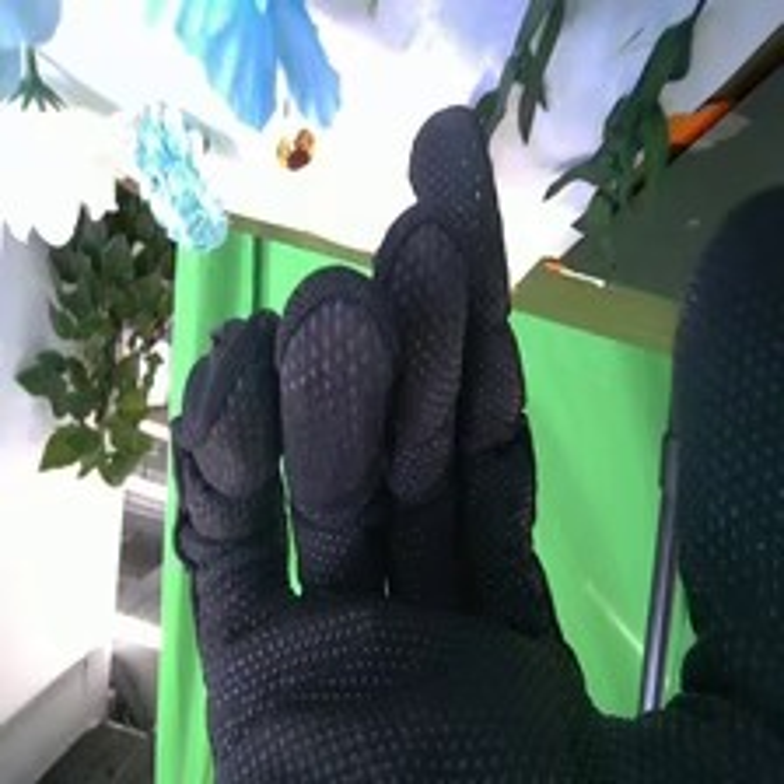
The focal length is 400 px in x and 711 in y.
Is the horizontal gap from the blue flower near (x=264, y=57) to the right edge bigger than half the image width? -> yes
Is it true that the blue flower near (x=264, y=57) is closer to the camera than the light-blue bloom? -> yes
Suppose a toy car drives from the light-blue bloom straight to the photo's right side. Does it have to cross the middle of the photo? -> yes
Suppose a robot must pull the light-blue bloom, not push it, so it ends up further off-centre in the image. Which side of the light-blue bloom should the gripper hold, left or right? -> left
